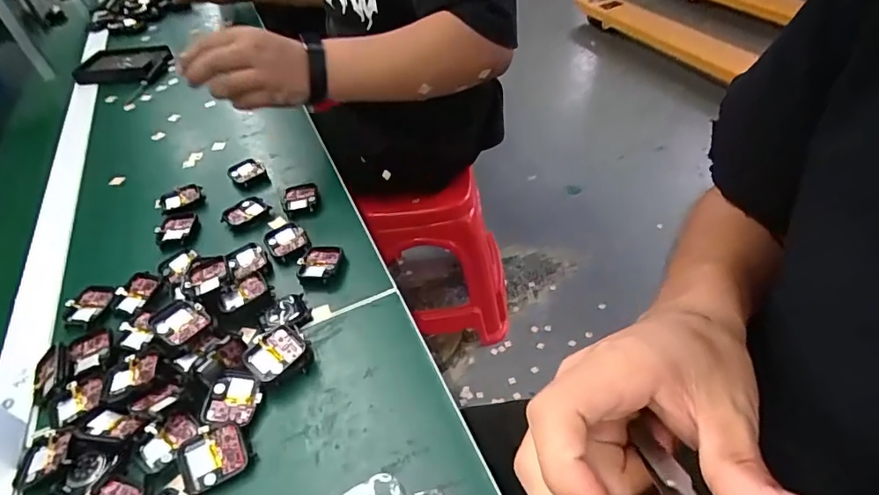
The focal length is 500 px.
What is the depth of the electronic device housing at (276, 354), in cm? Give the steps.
Edge pixels: (248, 369), (307, 340)
Physical size ≈ 5.1 cm
Apparent size = √((307 − 248)² + (369 − 340)²) = 66 px
Depth = focal length × physical size / apparent size = 500 × 5.1 / 66 = 38.6 cm
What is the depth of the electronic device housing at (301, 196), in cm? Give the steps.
Edge pixels: (282, 198), (320, 198)
Physical size ≈ 4.1 cm
Apparent size = 320 − 282 = 38 px
Depth = focal length × physical size / apparent size = 500 × 4.1 / 38 = 53.9 cm
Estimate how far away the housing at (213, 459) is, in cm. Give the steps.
Edge pixels: (180, 472), (245, 439)
Physical size ≈ 4.9 cm
Apparent size = √((245 − 180)² + (472 − 439)²) = 73 px
Depth = focal length × physical size / apparent size = 500 × 4.9 / 73 = 33.6 cm
